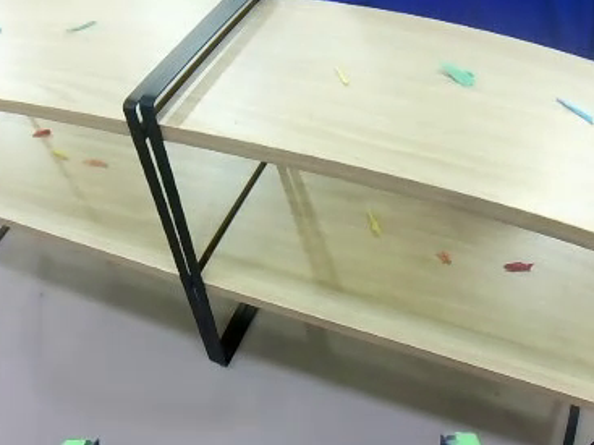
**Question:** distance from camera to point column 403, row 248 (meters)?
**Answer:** Approximately 0.537 m.

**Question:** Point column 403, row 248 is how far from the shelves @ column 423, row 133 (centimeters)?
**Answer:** ~18.7 cm

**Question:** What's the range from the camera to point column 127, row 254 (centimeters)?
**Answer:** The depth is 54.8 cm.

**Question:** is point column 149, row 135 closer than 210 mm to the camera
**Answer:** no

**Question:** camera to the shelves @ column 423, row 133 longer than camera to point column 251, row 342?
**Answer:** no

